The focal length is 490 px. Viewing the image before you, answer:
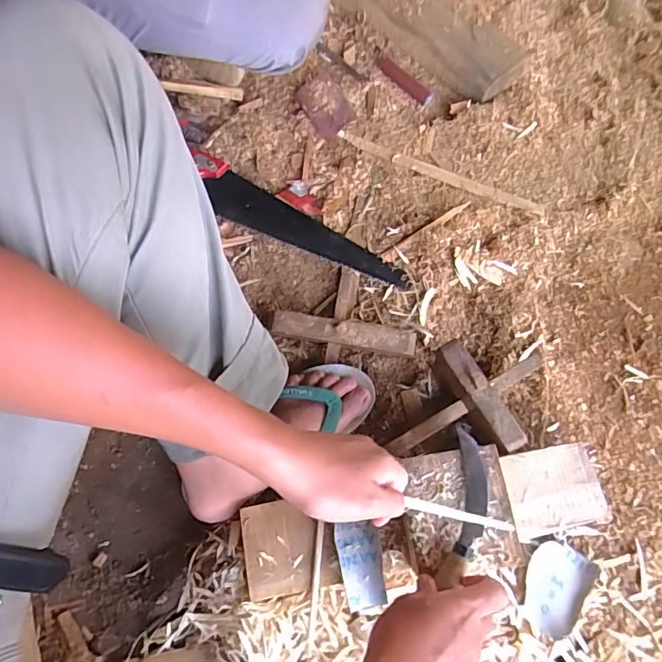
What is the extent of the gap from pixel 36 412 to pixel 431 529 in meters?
0.367

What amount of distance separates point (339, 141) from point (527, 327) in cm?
41.0

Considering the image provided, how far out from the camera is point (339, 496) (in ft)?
1.126

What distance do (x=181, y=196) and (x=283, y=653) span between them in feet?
1.560

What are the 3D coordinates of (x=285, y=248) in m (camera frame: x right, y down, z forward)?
(-0.066, -0.120, 0.722)

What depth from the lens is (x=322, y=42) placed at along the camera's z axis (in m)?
0.852

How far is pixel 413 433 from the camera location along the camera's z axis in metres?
0.609

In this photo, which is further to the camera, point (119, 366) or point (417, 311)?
point (417, 311)

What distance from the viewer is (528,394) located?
0.648 metres

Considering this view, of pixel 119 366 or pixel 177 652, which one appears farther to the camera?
pixel 177 652

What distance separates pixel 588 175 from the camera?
2.570 feet

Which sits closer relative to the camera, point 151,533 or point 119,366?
point 119,366

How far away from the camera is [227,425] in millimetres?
320

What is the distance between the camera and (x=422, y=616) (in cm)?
37.3

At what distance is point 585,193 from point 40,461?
795 mm

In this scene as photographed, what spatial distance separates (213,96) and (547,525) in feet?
2.600

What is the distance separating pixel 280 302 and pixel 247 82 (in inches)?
16.09

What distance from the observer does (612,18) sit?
909 millimetres

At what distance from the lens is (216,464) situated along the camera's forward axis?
1.696 feet

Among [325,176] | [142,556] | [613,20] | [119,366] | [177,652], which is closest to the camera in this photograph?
[119,366]

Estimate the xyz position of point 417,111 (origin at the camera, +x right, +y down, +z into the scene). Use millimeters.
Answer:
(144, -367, 821)

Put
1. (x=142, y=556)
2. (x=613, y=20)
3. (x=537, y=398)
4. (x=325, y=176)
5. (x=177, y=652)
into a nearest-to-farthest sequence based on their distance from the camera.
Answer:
1. (x=177, y=652)
2. (x=142, y=556)
3. (x=537, y=398)
4. (x=325, y=176)
5. (x=613, y=20)

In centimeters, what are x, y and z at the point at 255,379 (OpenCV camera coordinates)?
(-7.6, 4.8, 49.1)
